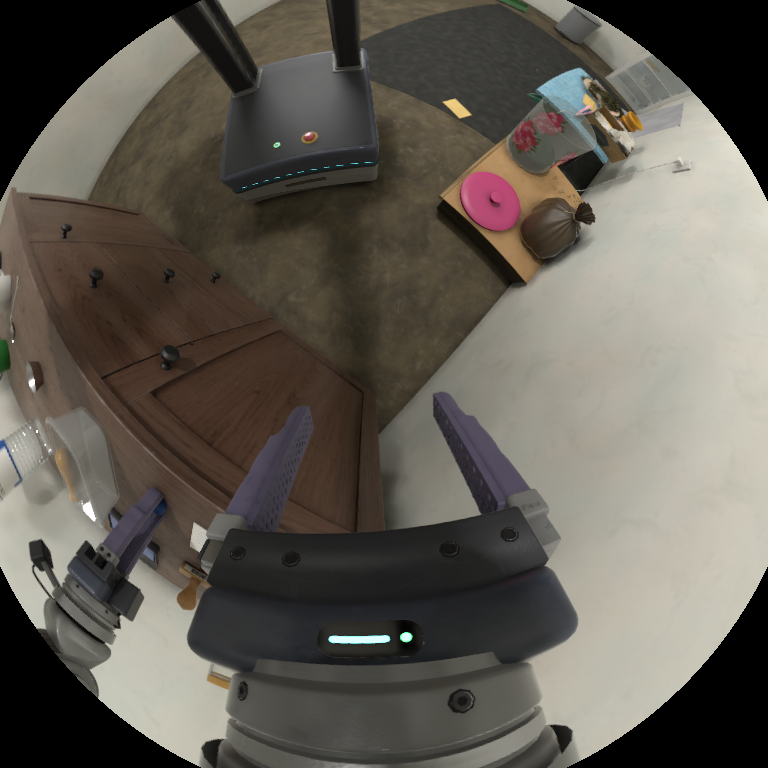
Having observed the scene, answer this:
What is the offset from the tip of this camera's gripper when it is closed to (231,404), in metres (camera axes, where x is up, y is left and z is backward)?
(-0.015, 0.238, -0.196)

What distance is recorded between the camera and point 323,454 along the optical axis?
0.443 m

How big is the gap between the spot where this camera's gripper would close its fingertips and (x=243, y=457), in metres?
0.241

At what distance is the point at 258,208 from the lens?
0.733 m

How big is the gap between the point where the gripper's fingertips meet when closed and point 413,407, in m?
0.799

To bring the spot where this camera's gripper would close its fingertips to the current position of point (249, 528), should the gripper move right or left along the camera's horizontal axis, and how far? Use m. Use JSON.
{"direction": "left", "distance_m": 0.038}

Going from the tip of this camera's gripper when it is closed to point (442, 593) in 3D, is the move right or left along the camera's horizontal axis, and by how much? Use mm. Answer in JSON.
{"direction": "right", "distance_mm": 20}

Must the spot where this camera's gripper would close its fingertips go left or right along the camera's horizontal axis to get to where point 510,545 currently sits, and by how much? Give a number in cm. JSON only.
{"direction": "right", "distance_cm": 3.7}

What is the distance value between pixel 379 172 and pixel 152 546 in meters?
1.197

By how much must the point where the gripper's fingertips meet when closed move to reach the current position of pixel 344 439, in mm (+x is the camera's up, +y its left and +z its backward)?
(-102, 77, -372)

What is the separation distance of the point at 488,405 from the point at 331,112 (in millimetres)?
950

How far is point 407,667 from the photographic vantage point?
2.0 cm

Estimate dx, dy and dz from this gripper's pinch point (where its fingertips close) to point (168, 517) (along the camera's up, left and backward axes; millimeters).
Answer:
(-149, 261, -41)

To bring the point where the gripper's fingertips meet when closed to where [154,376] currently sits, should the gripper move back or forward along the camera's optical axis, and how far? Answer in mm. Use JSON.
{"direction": "forward", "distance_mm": 90}

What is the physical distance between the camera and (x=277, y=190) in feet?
2.135

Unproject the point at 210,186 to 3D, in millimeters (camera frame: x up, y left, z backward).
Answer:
(823, 723, -665)

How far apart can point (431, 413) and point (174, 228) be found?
1323 millimetres

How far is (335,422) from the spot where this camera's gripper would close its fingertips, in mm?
424

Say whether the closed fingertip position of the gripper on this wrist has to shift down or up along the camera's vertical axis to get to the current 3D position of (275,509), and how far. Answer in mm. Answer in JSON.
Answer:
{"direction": "down", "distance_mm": 32}

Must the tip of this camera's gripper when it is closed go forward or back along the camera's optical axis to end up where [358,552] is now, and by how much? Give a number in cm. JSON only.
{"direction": "back", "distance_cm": 11.7}
